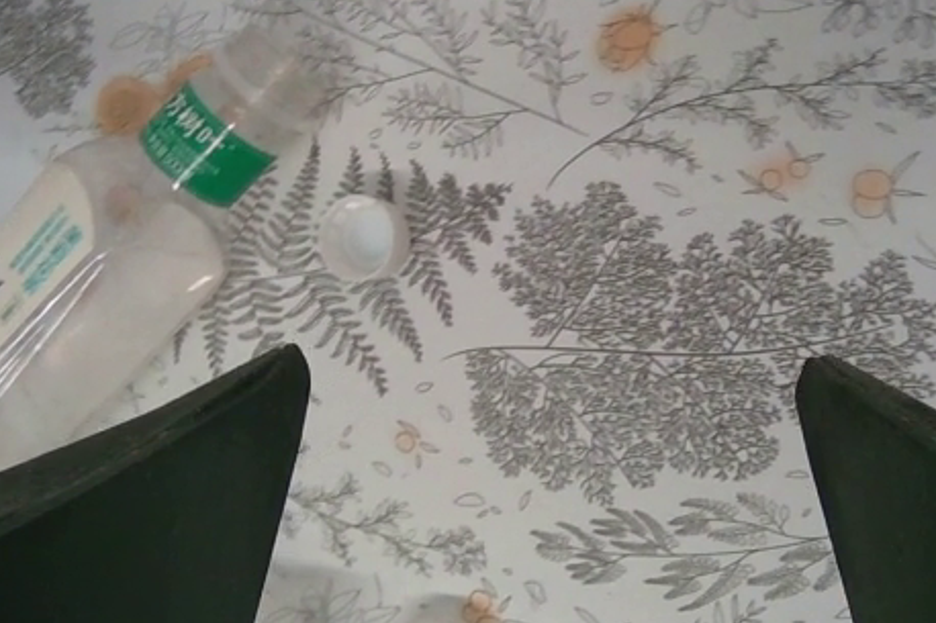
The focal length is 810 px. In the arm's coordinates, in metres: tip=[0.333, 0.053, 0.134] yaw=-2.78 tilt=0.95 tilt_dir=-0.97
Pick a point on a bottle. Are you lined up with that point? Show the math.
Bottle: at (109, 256)
Spot straight below the gripper: (674, 336)
Offset right in the picture ≈ -0.190 m
Offset up in the picture ≈ 0.027 m
Picture right, in the arm's axes = (cos(yaw), sin(yaw)) = (cos(-2.78), sin(-2.78)) = (-0.935, -0.354)
Picture up, in the arm's axes = (-sin(yaw), cos(yaw)) = (0.354, -0.935)
Move = offset right × picture right + offset up × picture up = -0.190 × (-0.935, -0.354) + 0.027 × (0.354, -0.935) = (0.187, 0.042) m
Target = tip + move = (0.333, 0.053) + (0.187, 0.042) = (0.520, 0.095) m
Length of the move = √(0.187² + 0.042²) = 0.192 m
Lined up (within 0.02 m)? 0.192 ≥ 0.02, so no
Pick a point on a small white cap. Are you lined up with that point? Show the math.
Small white cap: at (362, 237)
Spot straight below the gripper: (674, 336)
Offset right in the picture ≈ -0.113 m
Offset up in the picture ≈ 0.034 m
Picture right, in the arm's axes = (cos(yaw), sin(yaw)) = (cos(-2.78), sin(-2.78)) = (-0.935, -0.354)
Picture up, in the arm's axes = (-sin(yaw), cos(yaw)) = (0.354, -0.935)
Move = offset right × picture right + offset up × picture up = -0.113 × (-0.935, -0.354) + 0.034 × (0.354, -0.935) = (0.118, 0.008) m
Target = tip + move = (0.333, 0.053) + (0.118, 0.008) = (0.451, 0.061) m
Length of the move = √(0.118² + 0.008²) = 0.118 m
Lined up (within 0.02 m)? 0.118 ≥ 0.02, so no
